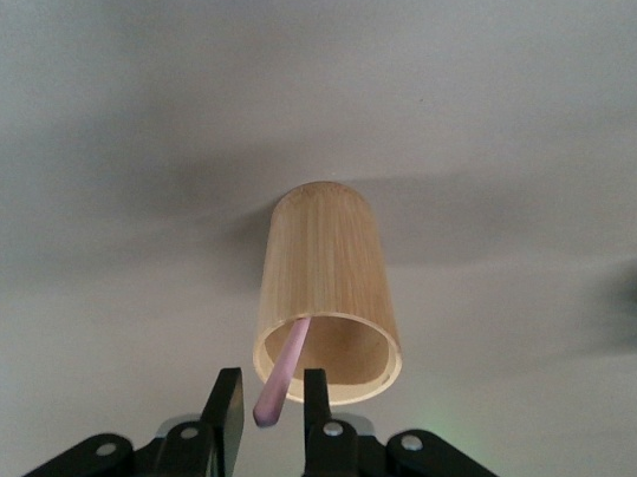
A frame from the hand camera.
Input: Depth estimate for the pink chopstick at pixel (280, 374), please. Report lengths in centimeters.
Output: 19.4 cm from the camera.
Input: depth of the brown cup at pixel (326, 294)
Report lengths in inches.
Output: About 9.3 in from the camera.
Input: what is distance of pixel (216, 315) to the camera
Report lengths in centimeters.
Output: Maybe 40.5 cm.
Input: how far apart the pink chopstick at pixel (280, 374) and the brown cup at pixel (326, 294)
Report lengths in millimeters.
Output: 55 mm
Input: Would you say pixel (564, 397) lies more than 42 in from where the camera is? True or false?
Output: false
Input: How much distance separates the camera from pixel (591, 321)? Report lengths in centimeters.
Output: Maybe 42.0 cm.
